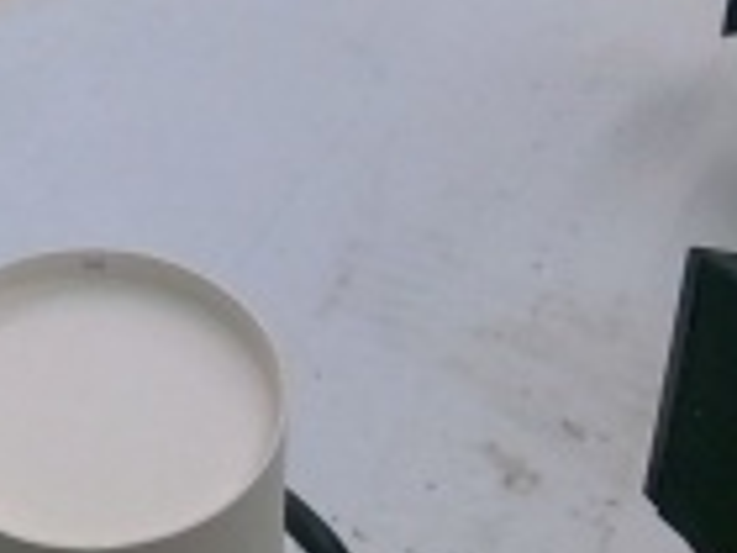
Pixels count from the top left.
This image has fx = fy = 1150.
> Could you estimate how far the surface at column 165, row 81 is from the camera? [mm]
537
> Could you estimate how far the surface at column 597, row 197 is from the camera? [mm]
522
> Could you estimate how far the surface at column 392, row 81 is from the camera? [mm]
563
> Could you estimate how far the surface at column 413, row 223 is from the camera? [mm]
489
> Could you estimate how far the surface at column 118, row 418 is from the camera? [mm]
152
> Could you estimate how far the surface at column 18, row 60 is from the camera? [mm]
534
